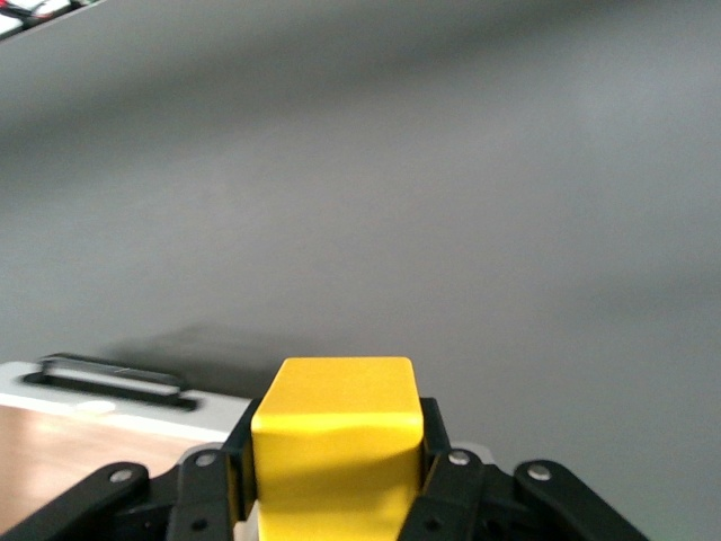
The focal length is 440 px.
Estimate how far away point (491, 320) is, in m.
0.54
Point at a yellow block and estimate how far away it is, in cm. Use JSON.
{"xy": [336, 427], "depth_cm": 12.0}
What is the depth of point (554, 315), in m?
0.53
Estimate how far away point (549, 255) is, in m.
0.52
